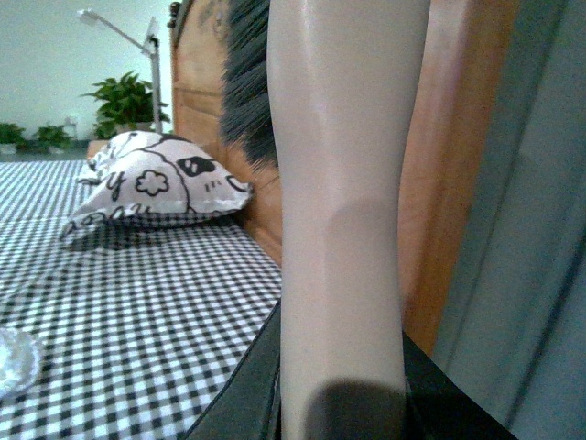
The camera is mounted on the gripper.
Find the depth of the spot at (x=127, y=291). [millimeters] 574 millimeters
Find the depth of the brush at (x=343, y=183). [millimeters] 70 millimeters
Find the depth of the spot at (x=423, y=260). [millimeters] 365 millimeters
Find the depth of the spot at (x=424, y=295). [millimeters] 389 millimeters
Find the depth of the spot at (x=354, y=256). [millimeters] 69 millimeters
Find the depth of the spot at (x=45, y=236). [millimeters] 754 millimeters
